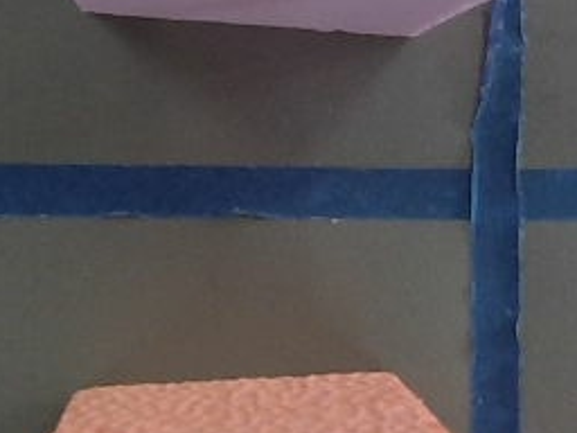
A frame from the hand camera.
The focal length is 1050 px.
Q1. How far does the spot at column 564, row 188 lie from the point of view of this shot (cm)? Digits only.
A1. 19.7

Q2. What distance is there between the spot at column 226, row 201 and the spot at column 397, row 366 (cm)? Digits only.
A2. 4.4

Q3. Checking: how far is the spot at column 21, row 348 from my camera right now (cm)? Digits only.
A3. 18.9

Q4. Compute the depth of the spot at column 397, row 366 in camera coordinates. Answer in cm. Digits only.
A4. 19.7

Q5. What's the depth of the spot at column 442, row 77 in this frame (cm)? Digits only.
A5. 19.3

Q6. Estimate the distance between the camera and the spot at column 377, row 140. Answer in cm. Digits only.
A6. 19.3

